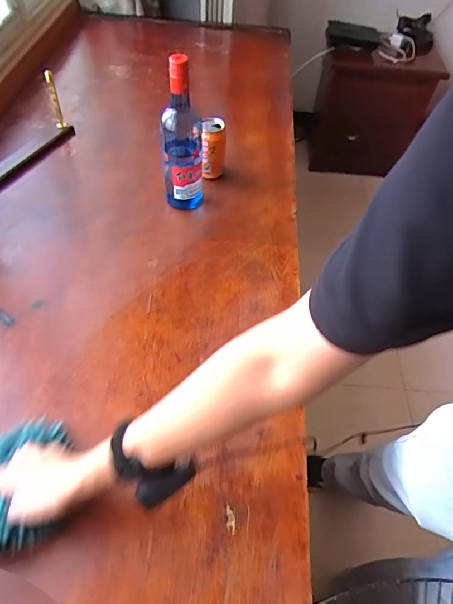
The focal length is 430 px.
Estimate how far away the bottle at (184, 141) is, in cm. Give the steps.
Edges: (180, 53), (182, 209)
Real size ≈ 28.6 cm
Size in pixels = √((182 - 180)² + (209 - 53)²) = 156 px
Distance from the camera = focal length × real size / size in pixels = 430 × 28.6 / 156 = 78.8 cm
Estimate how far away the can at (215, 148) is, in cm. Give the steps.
Edges: (214, 117), (214, 179)
Real size ≈ 13.3 cm
Size in pixels = 179 - 117 = 62 px
Distance from the camera = focal length × real size / size in pixels = 430 × 13.3 / 62 = 92.2 cm
